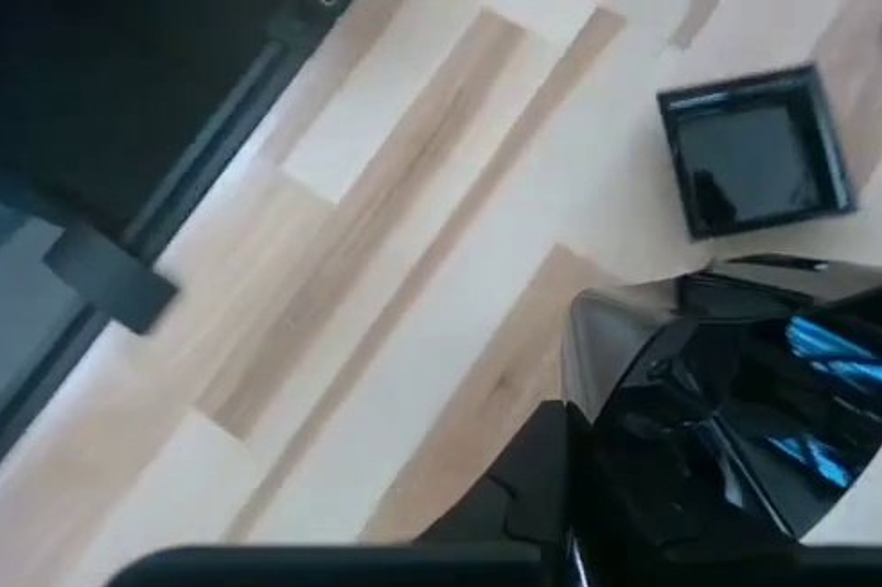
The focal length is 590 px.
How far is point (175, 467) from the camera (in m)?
0.234
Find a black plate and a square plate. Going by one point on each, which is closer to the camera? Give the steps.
Black plate: at (782, 404), depth ≈ 10.8 cm
Square plate: at (755, 151), depth ≈ 22.6 cm
Compare the depths: 10.8 < 22.6
Answer: black plate
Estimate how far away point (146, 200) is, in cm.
25.4
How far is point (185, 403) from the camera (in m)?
0.238
